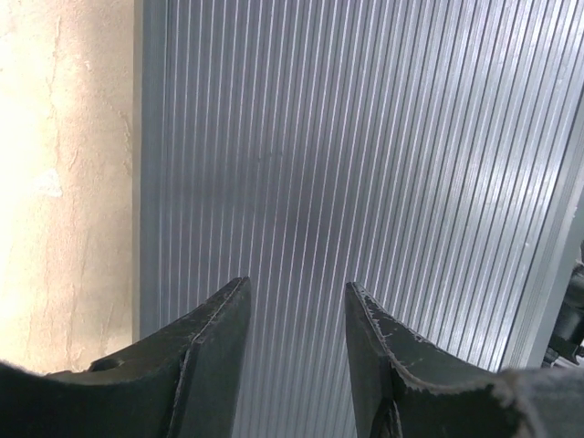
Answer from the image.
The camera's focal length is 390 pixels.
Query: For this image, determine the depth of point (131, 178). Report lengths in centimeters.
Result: 27.5 centimeters
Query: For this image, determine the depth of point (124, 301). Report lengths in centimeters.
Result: 29.9 centimeters
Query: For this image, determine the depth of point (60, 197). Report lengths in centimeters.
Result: 25.6 centimeters
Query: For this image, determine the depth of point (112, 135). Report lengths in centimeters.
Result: 26.1 centimeters
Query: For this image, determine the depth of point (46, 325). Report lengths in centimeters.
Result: 27.5 centimeters
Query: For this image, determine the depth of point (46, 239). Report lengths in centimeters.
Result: 25.9 centimeters
